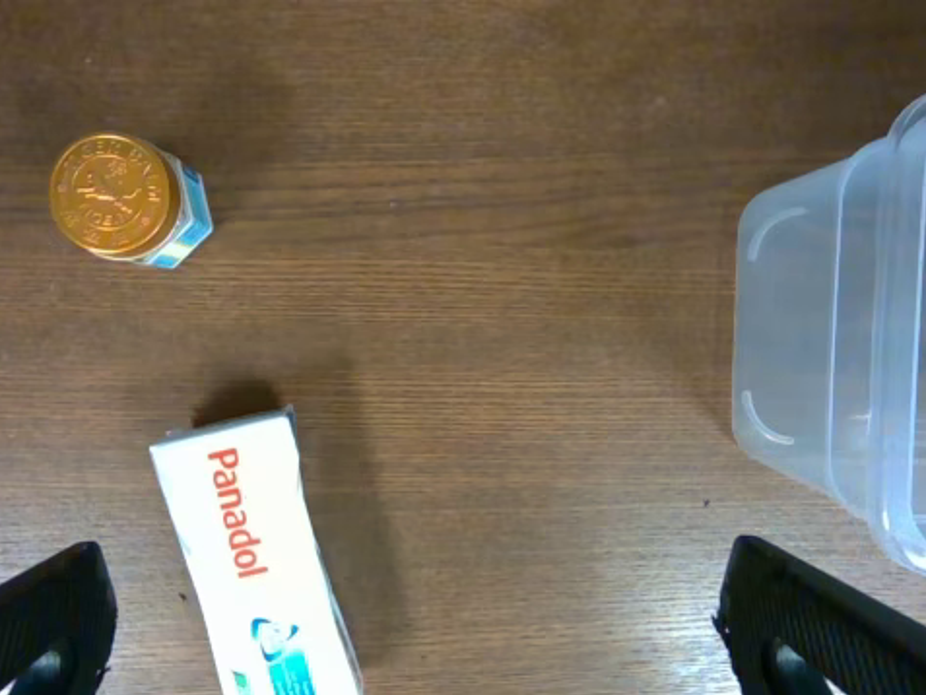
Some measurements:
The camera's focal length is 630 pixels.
The lateral offset of the container at x=890, y=369 from the gripper fingertips is 4.9 inches right.
For the fingertips to be even with the container at x=890, y=369, the arm must advance 3.0 inches.
